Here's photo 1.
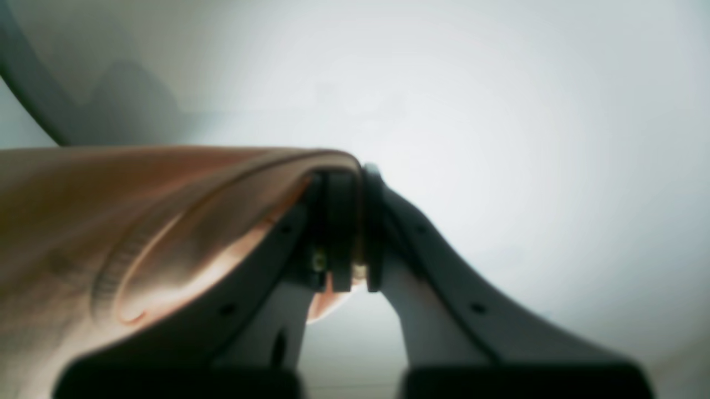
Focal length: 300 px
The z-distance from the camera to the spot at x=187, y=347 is 5.0 centimeters.
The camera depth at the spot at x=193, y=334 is 5.2 centimeters.
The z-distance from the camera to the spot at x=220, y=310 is 5.9 centimeters.
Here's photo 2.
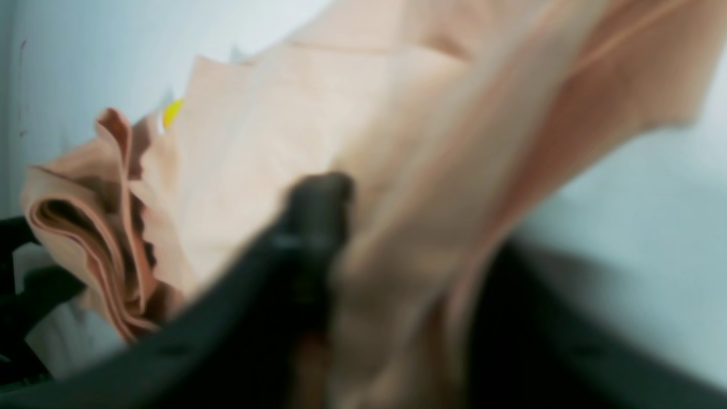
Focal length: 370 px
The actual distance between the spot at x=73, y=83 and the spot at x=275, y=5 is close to 35.2 centimeters.
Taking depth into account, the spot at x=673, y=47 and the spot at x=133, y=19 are 35.3 centimeters apart.
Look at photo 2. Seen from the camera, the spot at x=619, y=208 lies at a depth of 9.4 centimeters.
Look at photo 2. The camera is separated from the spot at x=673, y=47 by 7.7 centimeters.
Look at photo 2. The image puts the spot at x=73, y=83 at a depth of 41.2 centimeters.
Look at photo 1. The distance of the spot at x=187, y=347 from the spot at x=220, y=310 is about 1.0 centimeters.
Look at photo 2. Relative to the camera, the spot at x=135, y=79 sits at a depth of 30.2 centimeters.
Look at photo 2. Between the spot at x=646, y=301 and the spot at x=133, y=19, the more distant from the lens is the spot at x=133, y=19.
